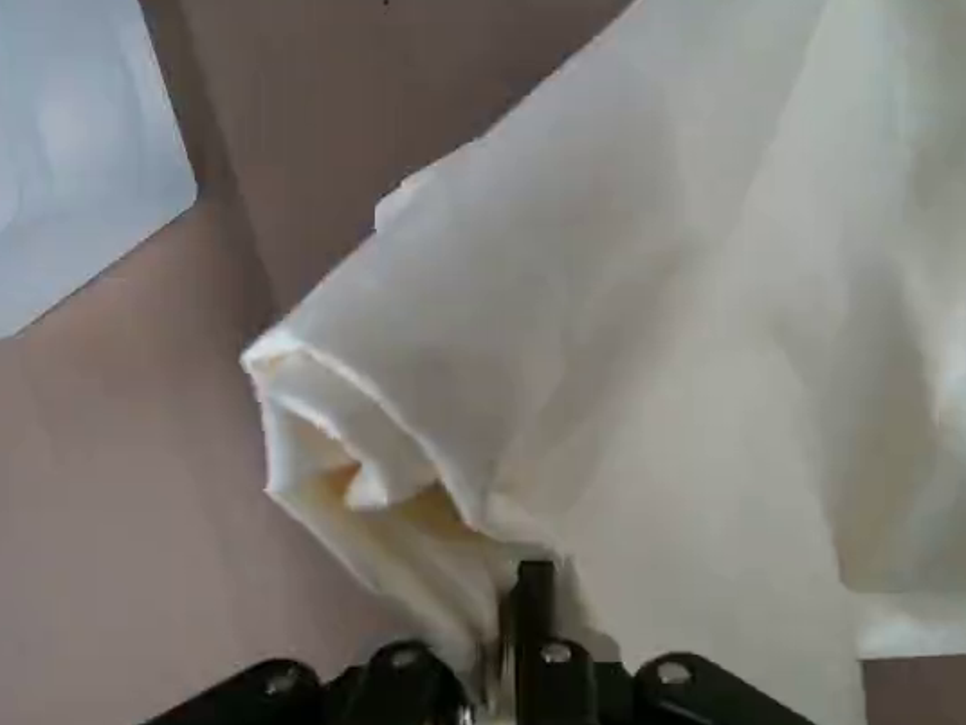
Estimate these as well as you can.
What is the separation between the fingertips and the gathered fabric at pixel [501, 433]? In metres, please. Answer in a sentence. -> Distance from the claw tips to the gathered fabric at pixel [501, 433] is estimated at 0.047 m.
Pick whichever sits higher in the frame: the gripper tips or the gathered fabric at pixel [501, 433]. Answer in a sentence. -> In the frame, the gathered fabric at pixel [501, 433] appears higher than the gripper tips.
